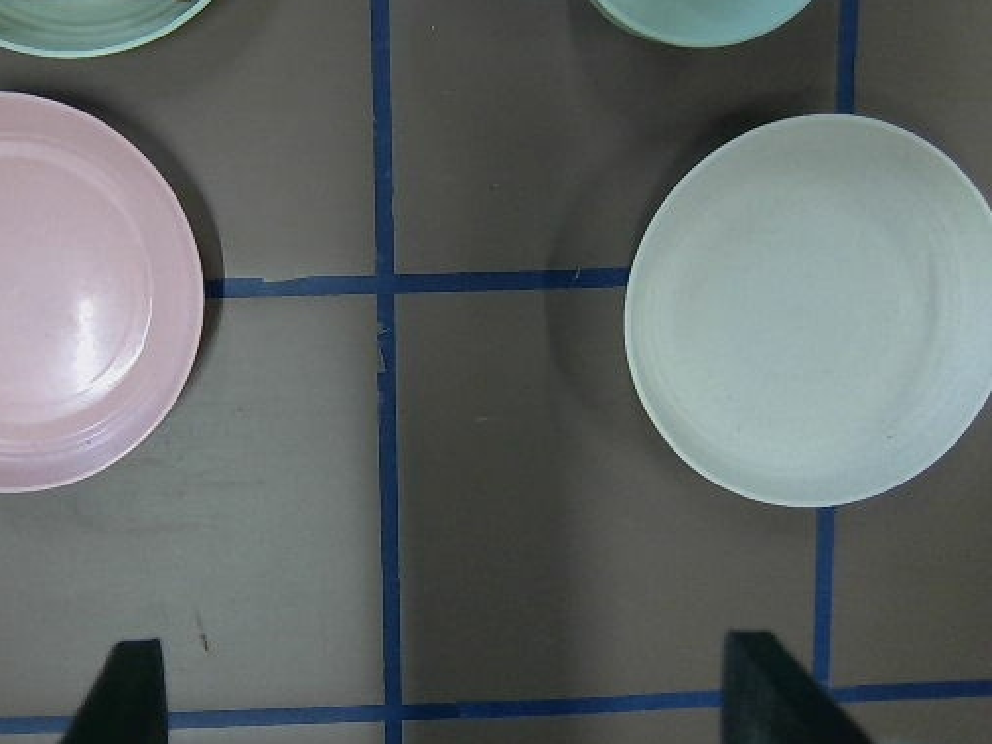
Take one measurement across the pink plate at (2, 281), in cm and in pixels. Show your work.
True size ≈ 20.0 cm
Edges: (0, 93), (0, 490)
Size in the image = 490 - 93 = 397 px
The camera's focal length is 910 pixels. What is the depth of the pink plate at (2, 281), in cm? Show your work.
Distance = focal length · true size / size in the image = 910 · 20.0 / 397 = 45.8 cm
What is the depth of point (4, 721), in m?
0.508
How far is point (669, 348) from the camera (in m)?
0.482
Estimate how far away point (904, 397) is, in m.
0.489
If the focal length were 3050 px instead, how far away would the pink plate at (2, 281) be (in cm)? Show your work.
Distance = focal length · true size / size in the image = 3050 · 20.0 / 397 = 153.7 cm
